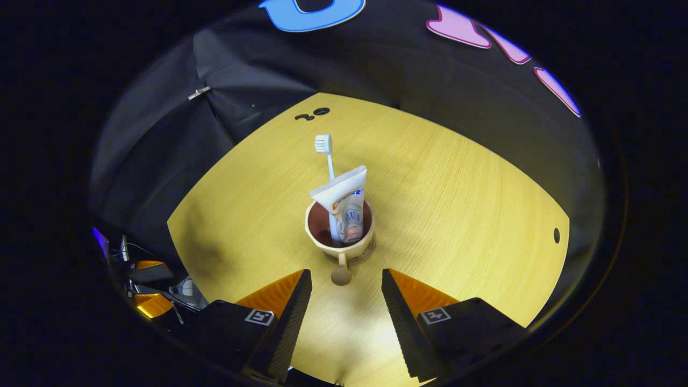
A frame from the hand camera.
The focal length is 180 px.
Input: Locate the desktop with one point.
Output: (457, 214)
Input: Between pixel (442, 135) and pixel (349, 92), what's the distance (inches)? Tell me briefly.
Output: approx 13.3 in
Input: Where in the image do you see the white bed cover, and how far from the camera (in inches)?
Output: I can't tell, because I don't see any white bed cover.
